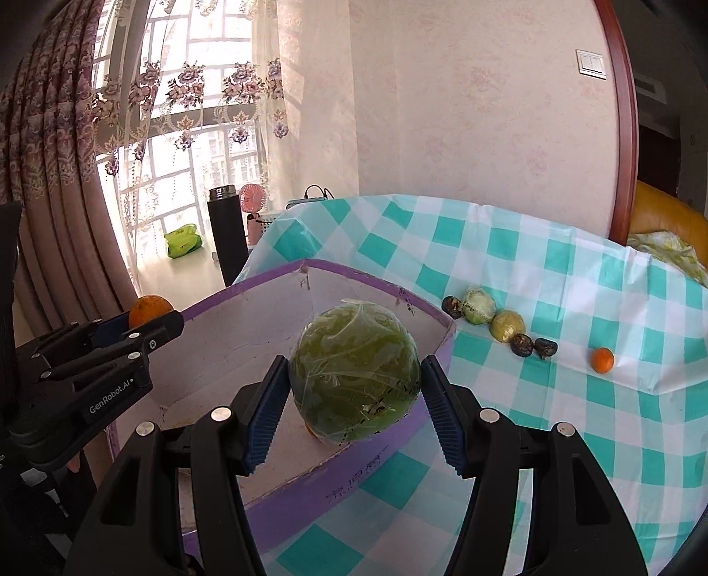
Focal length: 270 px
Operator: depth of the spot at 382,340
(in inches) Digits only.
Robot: 4.1
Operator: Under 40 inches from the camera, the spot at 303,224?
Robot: yes
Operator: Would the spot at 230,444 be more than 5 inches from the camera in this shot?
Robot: no
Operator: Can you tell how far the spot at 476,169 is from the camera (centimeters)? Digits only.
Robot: 76.5
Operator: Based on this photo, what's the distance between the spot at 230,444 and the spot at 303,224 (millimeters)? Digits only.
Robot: 359
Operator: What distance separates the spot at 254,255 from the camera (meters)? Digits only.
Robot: 0.367
